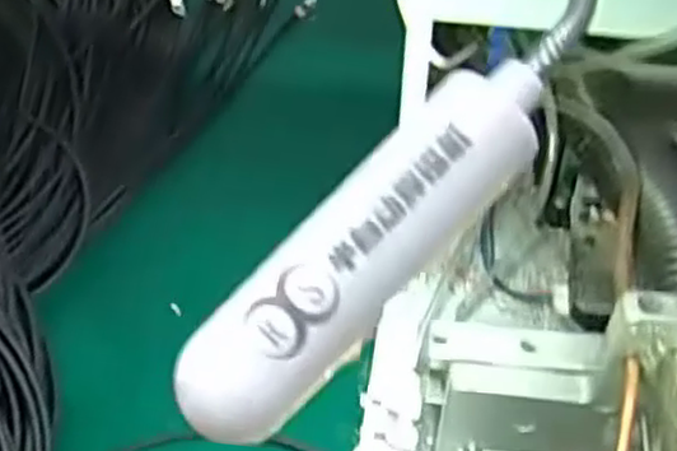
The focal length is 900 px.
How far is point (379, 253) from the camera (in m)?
0.160
